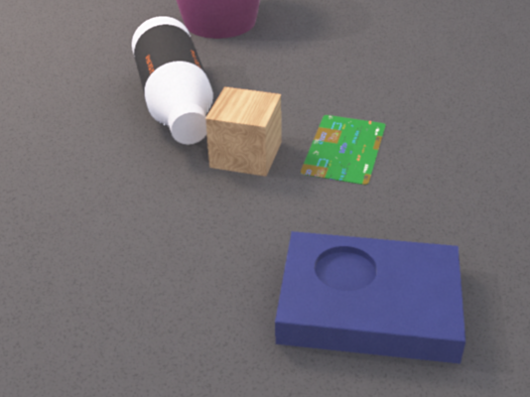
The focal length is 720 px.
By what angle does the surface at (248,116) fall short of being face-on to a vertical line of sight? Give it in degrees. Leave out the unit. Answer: 0
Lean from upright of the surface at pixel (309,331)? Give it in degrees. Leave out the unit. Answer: 0
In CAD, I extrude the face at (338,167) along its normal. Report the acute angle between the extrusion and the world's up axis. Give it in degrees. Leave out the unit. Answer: 0
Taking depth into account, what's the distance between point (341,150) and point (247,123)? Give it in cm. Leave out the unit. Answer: 9
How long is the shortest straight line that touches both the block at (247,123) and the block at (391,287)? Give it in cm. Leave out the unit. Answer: 9
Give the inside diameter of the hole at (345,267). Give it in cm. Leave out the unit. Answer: 4
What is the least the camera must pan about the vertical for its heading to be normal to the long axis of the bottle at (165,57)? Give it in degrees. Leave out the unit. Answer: 75
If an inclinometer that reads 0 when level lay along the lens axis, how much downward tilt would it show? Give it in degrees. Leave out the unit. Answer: 40
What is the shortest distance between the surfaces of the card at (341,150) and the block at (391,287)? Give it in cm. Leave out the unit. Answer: 8
